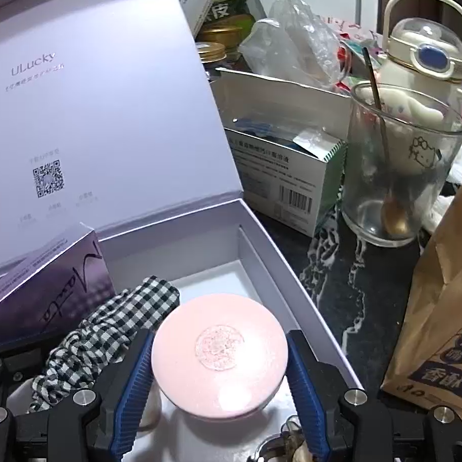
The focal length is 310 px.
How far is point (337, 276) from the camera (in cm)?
21.2
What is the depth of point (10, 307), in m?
0.113
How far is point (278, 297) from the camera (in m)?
0.168
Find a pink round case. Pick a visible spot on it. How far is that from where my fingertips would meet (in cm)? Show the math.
Where the fingertips would meet: pixel (223, 340), depth ≈ 12.9 cm
Pink round case: pixel (220, 354), depth ≈ 10.5 cm
Forward = object depth − fingertip depth = 10.5 − 12.9 = -2.4 cm
Right of the fingertips ≈ -0.1 cm
Down from the fingertips ≈ -0.2 cm
Total distance = √(forward² + right² + down²) = √((-2.4)² + (-0.1)² + (-0.2)²) = 2.4 cm
